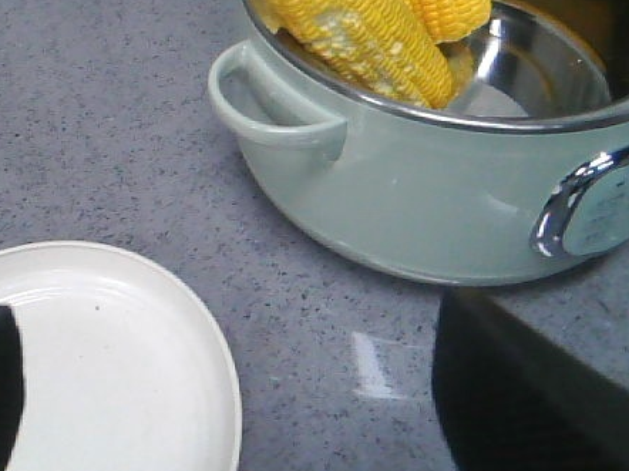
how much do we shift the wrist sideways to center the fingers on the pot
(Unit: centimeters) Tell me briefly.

12.4 cm to the right or so.

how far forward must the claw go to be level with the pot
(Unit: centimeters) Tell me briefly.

About 17.6 cm.

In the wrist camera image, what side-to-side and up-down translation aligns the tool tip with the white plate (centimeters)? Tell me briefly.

Just 4.5 cm to the left and 17.4 cm down.

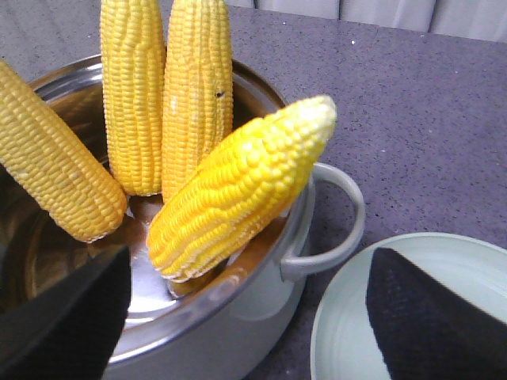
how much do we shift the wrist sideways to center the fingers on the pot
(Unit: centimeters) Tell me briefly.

2.0 cm to the left or so.

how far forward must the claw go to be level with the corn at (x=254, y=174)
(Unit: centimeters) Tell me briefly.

About 5.7 cm.

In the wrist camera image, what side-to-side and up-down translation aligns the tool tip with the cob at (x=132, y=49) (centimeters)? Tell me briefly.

Just 8.2 cm to the left and 5.6 cm up.

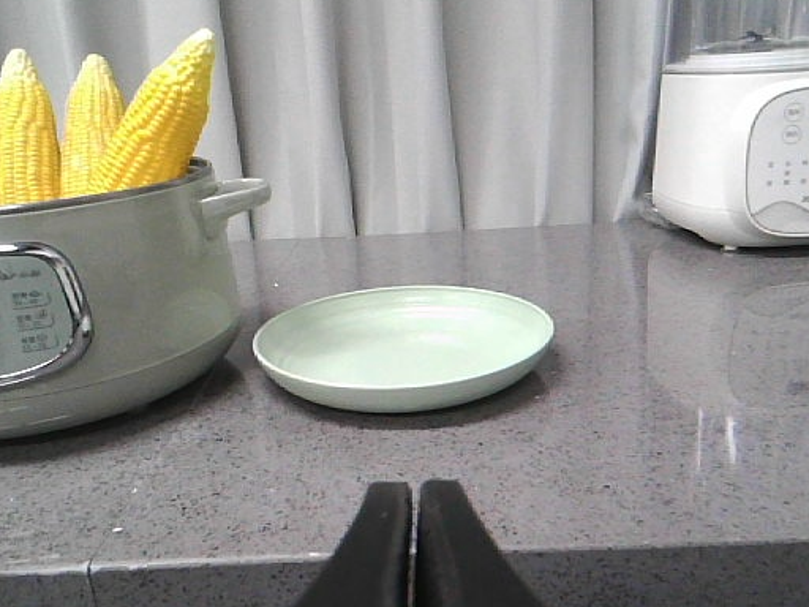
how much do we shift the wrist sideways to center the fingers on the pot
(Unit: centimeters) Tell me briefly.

18.1 cm to the left or so.

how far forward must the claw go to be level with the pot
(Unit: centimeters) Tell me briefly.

About 28.7 cm.

